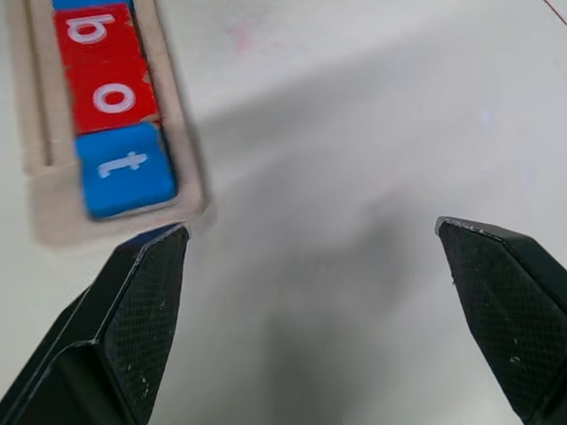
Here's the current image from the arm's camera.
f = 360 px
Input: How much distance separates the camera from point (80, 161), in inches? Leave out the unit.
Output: 5.8
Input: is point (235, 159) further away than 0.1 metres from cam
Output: yes
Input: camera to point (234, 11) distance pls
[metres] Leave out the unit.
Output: 0.199
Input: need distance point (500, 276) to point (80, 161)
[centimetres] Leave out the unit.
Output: 15.4
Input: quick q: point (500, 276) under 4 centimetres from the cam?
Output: no
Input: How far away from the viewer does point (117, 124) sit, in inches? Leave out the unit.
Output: 6.1
